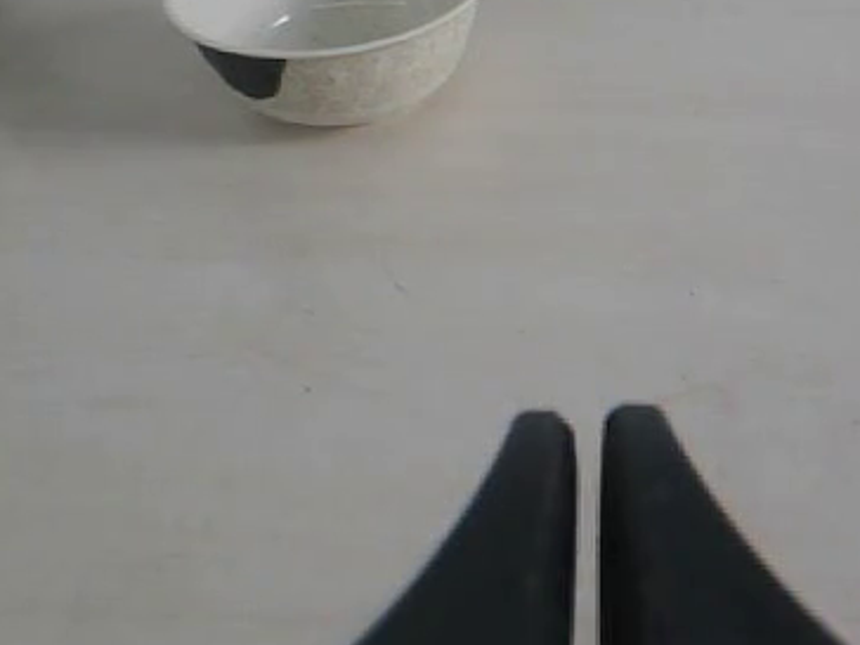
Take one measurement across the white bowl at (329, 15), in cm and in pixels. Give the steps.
Physical size: about 11.3 cm
Edges: (166, 14), (473, 14)
Size in pixels = 473 - 166 = 307 px
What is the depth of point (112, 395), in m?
0.357
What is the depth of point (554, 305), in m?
0.378
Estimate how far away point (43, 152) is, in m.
0.461
